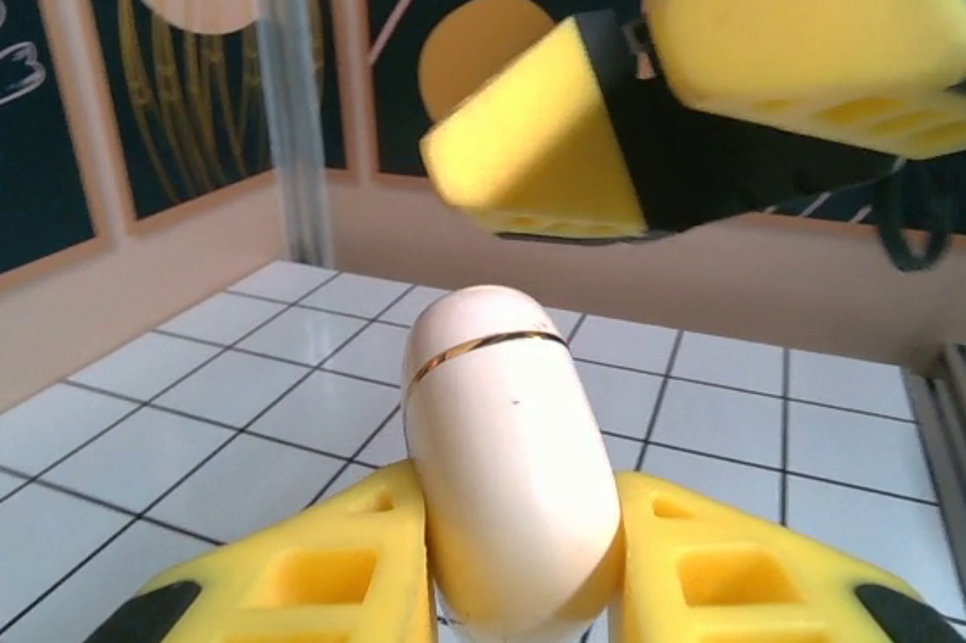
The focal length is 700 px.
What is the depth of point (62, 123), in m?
0.582
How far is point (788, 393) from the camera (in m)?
0.593
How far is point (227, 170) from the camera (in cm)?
77.0
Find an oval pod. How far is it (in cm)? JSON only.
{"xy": [511, 480], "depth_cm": 7.2}
